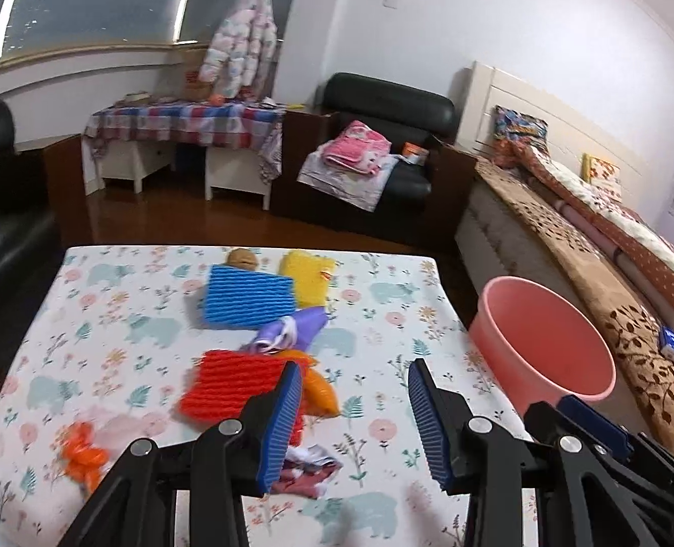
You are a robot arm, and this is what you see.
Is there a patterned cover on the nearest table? Yes, it has a white cover with animals and plants on it.
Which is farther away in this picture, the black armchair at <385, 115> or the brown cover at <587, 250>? Comparing how far the black armchair at <385, 115> and the brown cover at <587, 250> are from the camera, the farther is the black armchair.
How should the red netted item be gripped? Gently, since it looks soft and squashable.
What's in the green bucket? The bucket is pink, not green.
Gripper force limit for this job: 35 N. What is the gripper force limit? The gripper force limit is 35 N.
